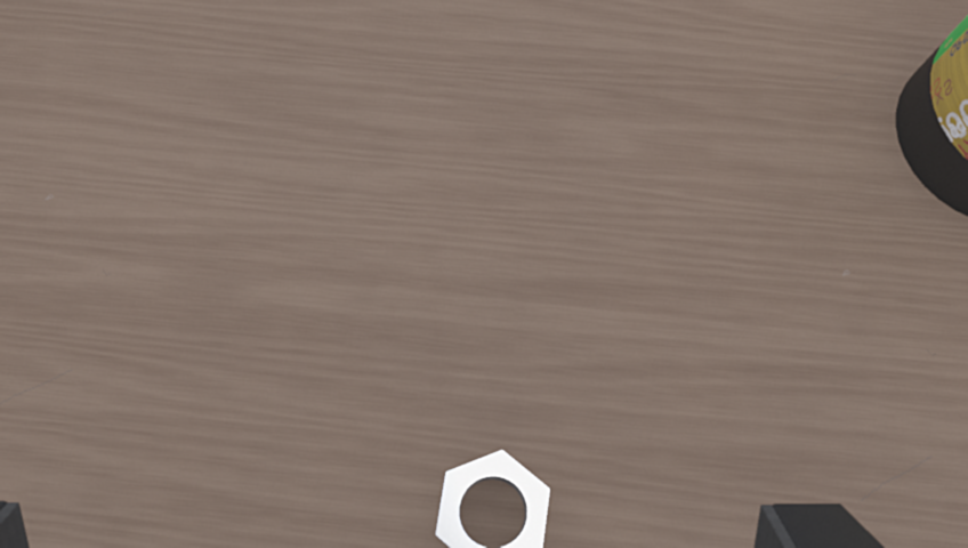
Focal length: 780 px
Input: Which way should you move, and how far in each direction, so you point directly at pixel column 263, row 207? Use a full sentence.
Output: To point right at pixel column 263, row 207, I need to shift 1.4 inches to the left and 0.9 inches up.
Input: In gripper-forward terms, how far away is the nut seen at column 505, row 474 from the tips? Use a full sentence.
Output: The gripper's remaining advance to be level with the nut seen at column 505, row 474 is 1.5 inches.
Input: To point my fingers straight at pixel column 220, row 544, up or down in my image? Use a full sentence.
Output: The gripper, to aim squarely at pixel column 220, row 544, must move in the image down.
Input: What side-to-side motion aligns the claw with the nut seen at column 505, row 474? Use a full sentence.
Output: With respect to the gripper tips, the lateral displacement of the nut seen at column 505, row 474 is 0.6 inches to the right.
